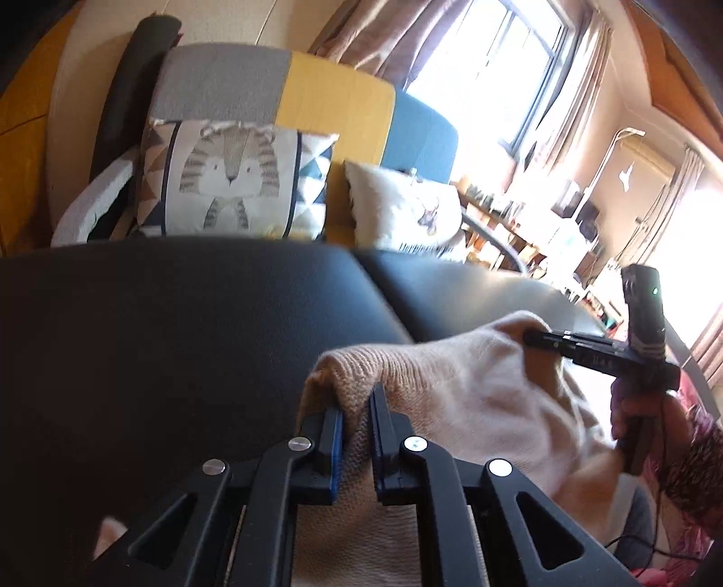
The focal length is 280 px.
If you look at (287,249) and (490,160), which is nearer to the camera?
(287,249)

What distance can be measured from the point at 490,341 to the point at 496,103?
172.6 cm

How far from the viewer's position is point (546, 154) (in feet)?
4.131

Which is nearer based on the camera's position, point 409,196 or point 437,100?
point 409,196

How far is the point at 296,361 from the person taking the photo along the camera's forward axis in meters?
0.179

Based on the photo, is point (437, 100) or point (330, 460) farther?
point (437, 100)

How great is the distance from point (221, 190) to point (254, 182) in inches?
3.25

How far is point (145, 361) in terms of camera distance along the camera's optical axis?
5.19 inches

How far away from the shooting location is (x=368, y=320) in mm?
239

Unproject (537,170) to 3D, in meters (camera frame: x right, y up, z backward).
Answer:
(1.193, 0.953, -1.358)

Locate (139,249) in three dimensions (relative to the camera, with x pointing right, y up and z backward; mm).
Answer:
(-206, 61, -198)

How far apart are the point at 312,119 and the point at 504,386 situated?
0.817 metres

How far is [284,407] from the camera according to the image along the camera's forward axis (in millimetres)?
151

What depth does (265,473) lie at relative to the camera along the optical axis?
61mm

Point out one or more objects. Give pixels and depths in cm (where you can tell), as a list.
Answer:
- bright window [488, 68]
- beige knitted garment [452, 384]: 17.1 cm

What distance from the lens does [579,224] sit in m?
1.945

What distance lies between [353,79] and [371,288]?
80.3 cm

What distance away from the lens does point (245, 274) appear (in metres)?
0.227
